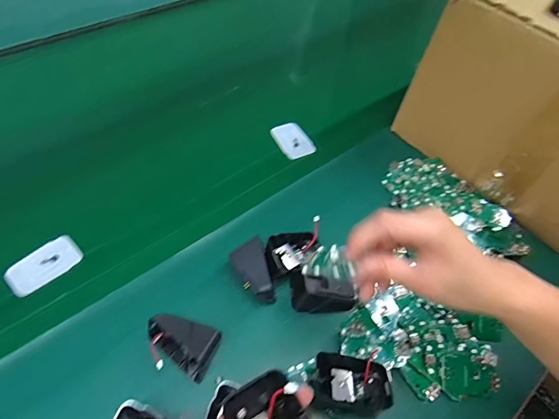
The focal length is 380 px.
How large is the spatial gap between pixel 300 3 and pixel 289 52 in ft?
0.627

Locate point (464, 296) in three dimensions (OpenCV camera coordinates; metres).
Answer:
(0.135, 0.063, 0.277)

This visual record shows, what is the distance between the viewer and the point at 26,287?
0.411 m

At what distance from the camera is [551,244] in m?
0.494

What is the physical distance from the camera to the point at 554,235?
0.482m

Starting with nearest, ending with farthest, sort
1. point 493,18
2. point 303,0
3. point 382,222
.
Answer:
point 382,222
point 493,18
point 303,0

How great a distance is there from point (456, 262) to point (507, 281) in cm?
4.6

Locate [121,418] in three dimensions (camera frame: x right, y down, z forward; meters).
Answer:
(-0.127, 0.168, 0.307)

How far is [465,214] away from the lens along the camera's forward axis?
47.5cm

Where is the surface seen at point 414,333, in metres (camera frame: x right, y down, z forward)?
(0.139, 0.127, 0.394)

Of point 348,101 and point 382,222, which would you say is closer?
point 382,222

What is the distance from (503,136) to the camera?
50.6 cm

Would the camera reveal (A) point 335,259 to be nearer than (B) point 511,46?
Yes

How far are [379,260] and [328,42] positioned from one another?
4.380 feet

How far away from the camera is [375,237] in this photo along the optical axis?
27.2 cm

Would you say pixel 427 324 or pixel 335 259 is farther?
pixel 427 324

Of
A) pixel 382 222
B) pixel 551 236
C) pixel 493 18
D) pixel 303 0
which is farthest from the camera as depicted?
pixel 303 0

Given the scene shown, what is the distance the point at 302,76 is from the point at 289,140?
1.095 meters

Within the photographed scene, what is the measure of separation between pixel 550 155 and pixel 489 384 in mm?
275

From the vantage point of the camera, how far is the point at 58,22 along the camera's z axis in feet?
5.697

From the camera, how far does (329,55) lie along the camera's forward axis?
148.2 centimetres

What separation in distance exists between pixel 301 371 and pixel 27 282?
30.7 cm

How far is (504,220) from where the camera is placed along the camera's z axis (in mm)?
473
